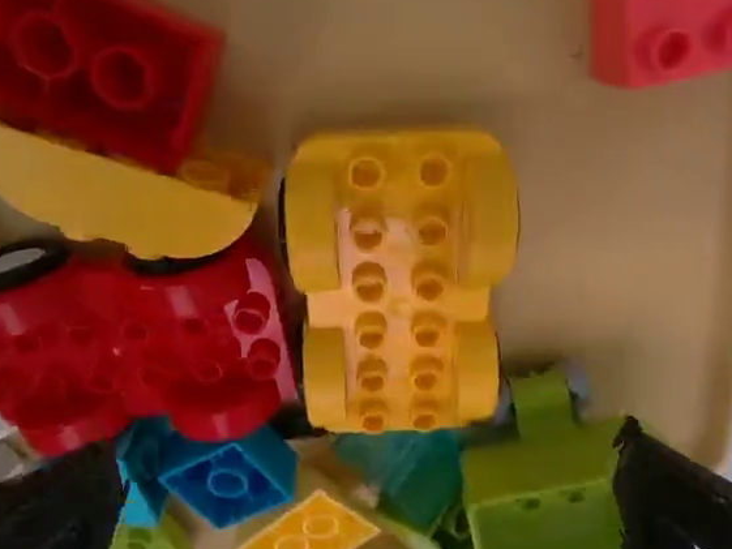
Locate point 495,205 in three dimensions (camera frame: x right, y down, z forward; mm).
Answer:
(32, -17, 127)

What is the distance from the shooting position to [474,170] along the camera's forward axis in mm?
126

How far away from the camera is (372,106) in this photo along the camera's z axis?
0.140 meters

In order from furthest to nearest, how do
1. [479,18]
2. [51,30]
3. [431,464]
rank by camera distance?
[431,464] → [479,18] → [51,30]

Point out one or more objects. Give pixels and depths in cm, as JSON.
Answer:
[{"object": "curved yellow block", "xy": [108, 193], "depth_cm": 11.8}]

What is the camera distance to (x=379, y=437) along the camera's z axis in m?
0.182

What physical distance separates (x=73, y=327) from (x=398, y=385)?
0.093 m

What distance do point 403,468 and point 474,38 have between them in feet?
0.467

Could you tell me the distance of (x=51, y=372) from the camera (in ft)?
0.475

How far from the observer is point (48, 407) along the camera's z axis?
15.0 cm

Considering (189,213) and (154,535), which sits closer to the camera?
(189,213)

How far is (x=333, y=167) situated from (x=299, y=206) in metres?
0.013

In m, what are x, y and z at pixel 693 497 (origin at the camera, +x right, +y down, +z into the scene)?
(0.047, 0.032, 0.072)

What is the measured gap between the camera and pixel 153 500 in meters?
0.167

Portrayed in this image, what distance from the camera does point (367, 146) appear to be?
0.126m

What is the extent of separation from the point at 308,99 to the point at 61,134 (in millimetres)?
60

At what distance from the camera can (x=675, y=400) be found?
192mm

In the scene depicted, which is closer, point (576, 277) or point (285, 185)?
point (285, 185)
